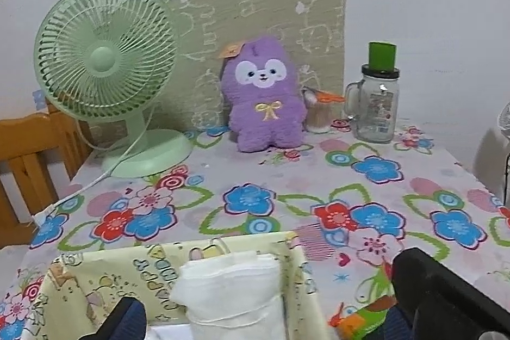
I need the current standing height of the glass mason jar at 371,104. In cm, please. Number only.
14
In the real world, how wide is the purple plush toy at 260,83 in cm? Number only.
13
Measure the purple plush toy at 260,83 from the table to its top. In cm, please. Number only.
17
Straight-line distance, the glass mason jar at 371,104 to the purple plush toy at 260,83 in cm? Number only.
21
